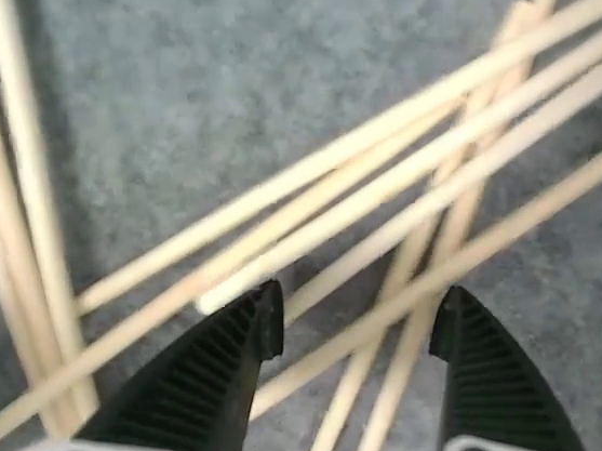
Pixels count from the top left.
Prompt: How much distance separates the camera from the point at (259, 67), in inches?
Response: 4.2 inches.

Prompt: What distance separates the point at (431, 69) from the camera, in inches?
Response: 4.2 inches.

Prompt: How much is the distance from the point at (322, 383) to the crossed chopsticks at pixel (429, 161), in inches?
Response: 2.6 inches.

